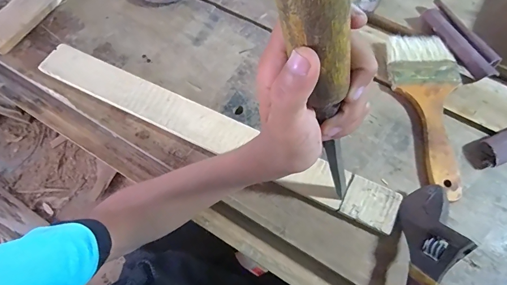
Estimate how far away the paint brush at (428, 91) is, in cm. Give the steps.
Opposite edges: (415, 36), (449, 200)
Physical size parallel to the image plane ≈ 17.7 cm
Size in pixels = √((449 - 415)² + (200 - 36)²) = 167 px
Focal length ≈ 320 px
Depth = focal length · physical size / size in pixels = 320 · 17.7 / 167 = 33.9 cm
